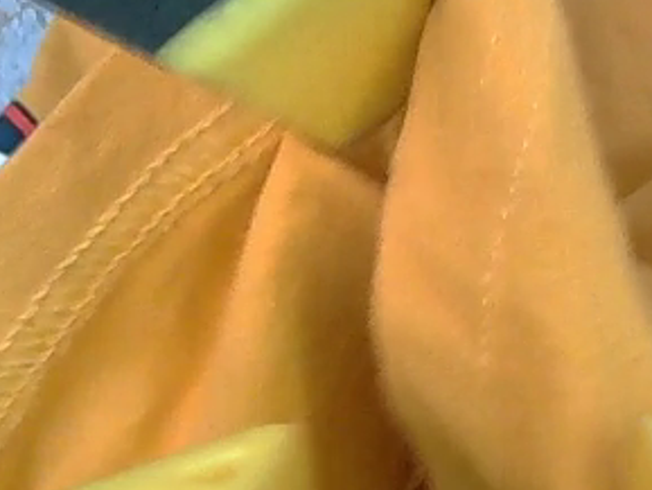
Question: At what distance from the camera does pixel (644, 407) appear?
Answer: 91 mm

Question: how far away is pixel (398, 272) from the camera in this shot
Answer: 99 mm

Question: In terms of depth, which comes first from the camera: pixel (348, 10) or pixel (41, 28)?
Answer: pixel (348, 10)

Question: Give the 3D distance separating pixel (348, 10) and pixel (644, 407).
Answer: 52 mm

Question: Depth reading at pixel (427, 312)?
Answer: 98 mm

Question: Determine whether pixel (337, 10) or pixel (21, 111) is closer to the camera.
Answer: pixel (337, 10)

